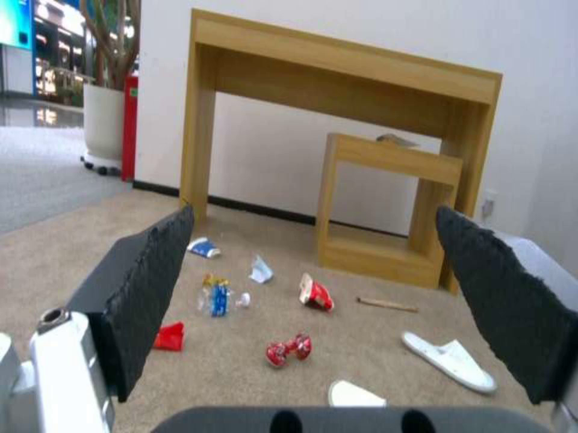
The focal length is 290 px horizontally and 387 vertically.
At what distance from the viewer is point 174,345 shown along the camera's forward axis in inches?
28.83

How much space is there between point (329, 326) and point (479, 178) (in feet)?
2.96

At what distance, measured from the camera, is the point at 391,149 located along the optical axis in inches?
51.73

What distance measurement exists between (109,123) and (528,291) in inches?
98.23

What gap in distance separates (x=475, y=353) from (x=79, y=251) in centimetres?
145.2

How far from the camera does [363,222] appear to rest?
199.8cm

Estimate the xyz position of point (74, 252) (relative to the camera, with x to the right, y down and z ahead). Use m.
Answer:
(-0.798, 0.100, 1.066)

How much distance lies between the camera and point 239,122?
1.94 m

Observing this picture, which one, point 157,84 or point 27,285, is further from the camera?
point 157,84

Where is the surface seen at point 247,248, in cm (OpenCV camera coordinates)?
(-20.8, 11.5, 142.7)

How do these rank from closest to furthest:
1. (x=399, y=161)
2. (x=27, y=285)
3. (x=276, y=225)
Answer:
(x=27, y=285) < (x=399, y=161) < (x=276, y=225)

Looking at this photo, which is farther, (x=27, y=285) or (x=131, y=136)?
(x=131, y=136)

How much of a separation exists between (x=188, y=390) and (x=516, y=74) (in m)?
2.30

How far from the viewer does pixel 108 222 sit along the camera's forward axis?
137.3 cm

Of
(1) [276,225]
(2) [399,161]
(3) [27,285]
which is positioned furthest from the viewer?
(1) [276,225]

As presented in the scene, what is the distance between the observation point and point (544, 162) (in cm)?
193.2

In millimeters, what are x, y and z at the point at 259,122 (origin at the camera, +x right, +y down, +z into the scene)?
(-203, -476, 1942)

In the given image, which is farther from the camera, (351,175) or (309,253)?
(351,175)

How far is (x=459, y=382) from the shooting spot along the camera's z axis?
0.82 meters

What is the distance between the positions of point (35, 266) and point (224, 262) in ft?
2.09

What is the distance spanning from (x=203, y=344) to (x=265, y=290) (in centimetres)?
35.0

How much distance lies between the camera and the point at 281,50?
1267mm

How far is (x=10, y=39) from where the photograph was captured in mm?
5825
